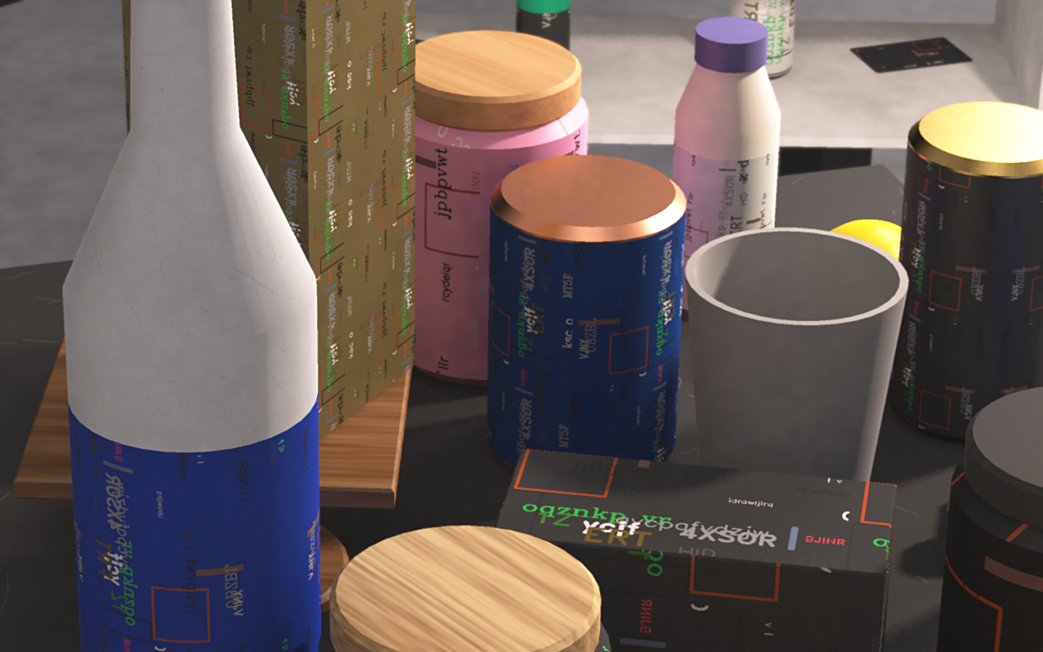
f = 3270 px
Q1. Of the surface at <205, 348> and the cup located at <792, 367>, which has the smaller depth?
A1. The surface at <205, 348>.

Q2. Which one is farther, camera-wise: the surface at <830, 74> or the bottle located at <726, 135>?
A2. The surface at <830, 74>.

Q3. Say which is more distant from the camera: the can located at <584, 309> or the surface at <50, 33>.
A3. The surface at <50, 33>.

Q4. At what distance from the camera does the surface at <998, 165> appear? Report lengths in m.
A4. 1.23 meters.

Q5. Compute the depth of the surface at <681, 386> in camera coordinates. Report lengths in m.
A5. 1.33 meters.

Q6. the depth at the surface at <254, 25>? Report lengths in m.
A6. 1.06 meters.

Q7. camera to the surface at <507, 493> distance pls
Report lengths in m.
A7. 1.11 meters.

